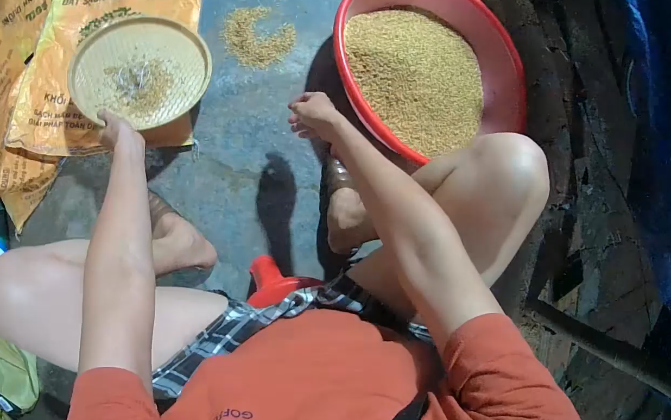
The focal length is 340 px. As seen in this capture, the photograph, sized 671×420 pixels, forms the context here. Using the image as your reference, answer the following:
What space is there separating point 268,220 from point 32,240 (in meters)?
0.565

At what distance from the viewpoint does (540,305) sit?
32.29 inches

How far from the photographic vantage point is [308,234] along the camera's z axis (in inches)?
26.45

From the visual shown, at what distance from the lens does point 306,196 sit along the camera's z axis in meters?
0.670

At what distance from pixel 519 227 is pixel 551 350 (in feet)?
2.596

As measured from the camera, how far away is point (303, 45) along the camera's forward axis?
26.48 inches

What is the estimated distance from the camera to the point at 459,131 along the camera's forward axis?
73.2 cm

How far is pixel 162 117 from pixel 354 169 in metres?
0.350

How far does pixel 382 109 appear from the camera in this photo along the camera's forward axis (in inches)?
25.83

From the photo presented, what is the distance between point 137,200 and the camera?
13.86 inches

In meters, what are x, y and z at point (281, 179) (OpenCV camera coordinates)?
(-0.107, -0.061, 0.664)

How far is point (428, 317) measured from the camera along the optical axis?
0.273 m

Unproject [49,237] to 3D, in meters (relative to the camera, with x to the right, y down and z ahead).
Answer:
(-0.641, 0.053, 0.549)

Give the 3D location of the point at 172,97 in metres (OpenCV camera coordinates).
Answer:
(-0.280, -0.205, 0.515)

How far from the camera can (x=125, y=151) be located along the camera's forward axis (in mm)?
389
